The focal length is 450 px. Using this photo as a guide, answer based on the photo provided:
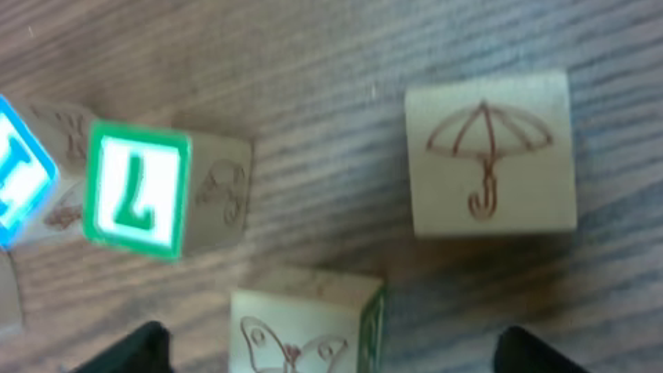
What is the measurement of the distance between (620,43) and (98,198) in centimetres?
13.1

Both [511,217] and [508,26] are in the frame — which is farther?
[508,26]

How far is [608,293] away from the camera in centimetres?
10.7

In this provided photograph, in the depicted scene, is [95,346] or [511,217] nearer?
[511,217]

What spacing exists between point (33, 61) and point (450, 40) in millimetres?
141

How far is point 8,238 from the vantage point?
12.3cm

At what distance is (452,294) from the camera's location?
118mm

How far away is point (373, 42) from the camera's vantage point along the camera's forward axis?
0.396ft

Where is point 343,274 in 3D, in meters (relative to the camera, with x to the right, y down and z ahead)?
(0.003, 0.024, 0.125)

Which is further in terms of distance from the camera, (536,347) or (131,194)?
(131,194)

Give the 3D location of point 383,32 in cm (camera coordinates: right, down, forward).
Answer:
(1.4, -4.1, 12.0)

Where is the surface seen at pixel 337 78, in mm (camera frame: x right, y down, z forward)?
(2, -30, 124)

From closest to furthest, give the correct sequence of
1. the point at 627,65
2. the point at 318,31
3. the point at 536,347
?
the point at 536,347, the point at 627,65, the point at 318,31

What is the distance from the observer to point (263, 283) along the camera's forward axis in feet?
0.373

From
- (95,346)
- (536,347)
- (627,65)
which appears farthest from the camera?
(95,346)

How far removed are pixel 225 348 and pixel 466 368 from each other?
2.81 inches

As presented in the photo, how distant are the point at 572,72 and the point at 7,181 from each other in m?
0.148

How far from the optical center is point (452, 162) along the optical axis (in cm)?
8.7

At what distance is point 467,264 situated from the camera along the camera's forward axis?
0.116 meters

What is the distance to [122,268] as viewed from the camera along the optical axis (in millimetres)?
149

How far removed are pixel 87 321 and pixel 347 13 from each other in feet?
0.434

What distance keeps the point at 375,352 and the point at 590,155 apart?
0.072m

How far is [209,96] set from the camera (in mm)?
137
